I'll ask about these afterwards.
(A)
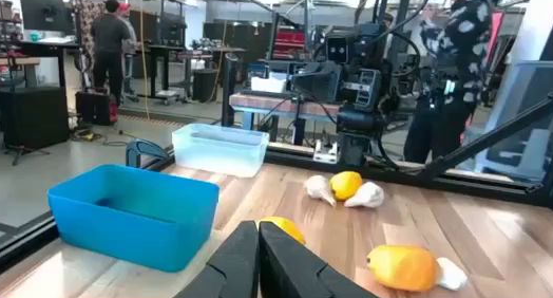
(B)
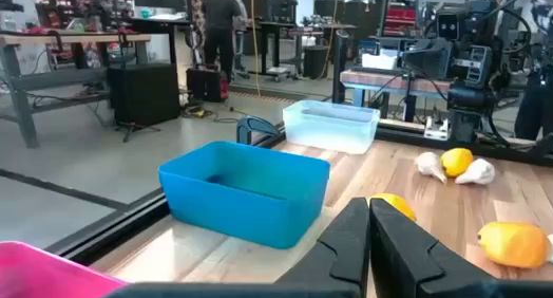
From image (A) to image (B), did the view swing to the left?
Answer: yes
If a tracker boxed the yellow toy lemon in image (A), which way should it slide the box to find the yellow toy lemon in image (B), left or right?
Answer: right
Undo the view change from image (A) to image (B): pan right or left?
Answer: right
